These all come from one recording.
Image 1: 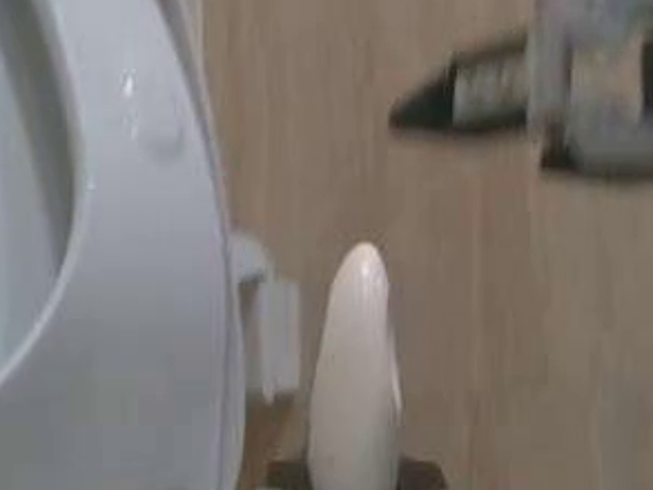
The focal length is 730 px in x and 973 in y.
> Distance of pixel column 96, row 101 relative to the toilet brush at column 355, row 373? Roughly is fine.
250 mm
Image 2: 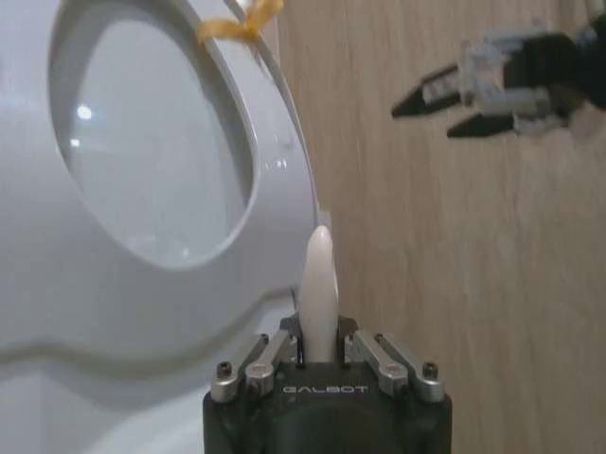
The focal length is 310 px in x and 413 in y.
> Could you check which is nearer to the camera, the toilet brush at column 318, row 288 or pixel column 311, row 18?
the toilet brush at column 318, row 288
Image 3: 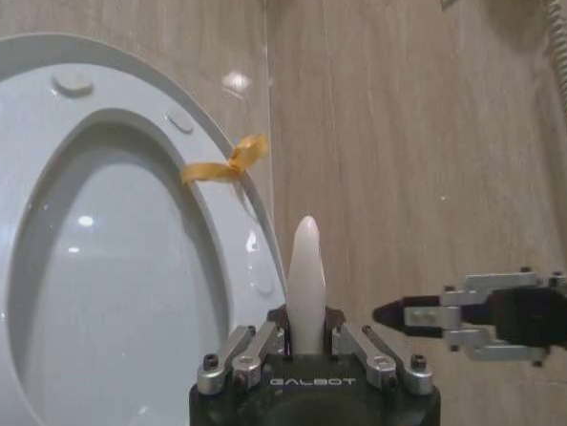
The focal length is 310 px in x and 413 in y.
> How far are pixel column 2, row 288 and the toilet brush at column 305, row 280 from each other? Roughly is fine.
243 mm
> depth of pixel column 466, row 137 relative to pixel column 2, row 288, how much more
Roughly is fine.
295 mm
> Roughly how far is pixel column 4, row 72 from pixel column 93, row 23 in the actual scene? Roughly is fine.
412 mm
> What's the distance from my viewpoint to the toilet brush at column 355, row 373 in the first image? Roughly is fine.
177 mm
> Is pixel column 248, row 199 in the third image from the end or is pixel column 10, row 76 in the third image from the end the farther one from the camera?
pixel column 248, row 199 in the third image from the end
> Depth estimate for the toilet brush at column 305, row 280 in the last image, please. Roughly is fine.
174 mm
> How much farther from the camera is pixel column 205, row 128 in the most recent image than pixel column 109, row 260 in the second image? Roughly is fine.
231 mm
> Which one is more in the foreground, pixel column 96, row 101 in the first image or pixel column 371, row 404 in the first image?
pixel column 371, row 404 in the first image
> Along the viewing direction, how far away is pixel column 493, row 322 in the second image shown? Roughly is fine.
496 mm
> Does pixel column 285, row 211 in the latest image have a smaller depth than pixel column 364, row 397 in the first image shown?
no
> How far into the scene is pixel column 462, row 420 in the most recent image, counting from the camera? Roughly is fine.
472 mm
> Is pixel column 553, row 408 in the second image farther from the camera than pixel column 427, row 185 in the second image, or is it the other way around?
pixel column 427, row 185 in the second image
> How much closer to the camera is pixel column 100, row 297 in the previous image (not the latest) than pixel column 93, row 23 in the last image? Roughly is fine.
424 mm
